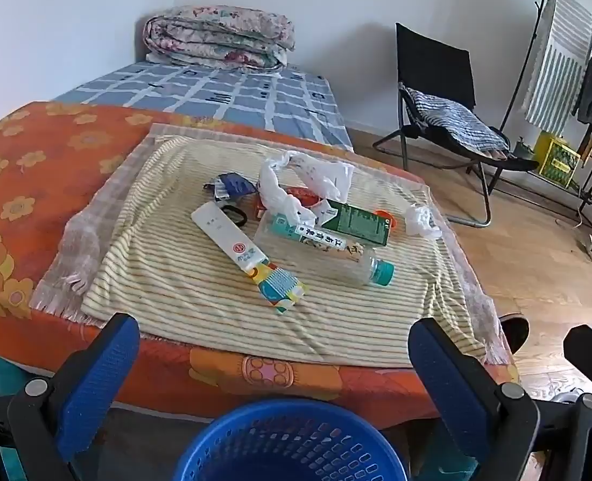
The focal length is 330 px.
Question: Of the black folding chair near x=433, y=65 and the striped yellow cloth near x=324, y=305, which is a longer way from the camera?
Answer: Measured from the camera, the farther of the black folding chair near x=433, y=65 and the striped yellow cloth near x=324, y=305 is the black folding chair.

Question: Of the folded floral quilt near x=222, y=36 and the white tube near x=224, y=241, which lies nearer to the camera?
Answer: Of the folded floral quilt near x=222, y=36 and the white tube near x=224, y=241, the lower depth value goes to the white tube.

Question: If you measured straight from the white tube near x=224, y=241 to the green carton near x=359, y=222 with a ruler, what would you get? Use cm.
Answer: The direct distance between the white tube near x=224, y=241 and the green carton near x=359, y=222 works out to 18.1 centimeters.

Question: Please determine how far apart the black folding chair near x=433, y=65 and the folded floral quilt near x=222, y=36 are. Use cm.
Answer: The straight-line distance between the black folding chair near x=433, y=65 and the folded floral quilt near x=222, y=36 is 116.7 centimeters.

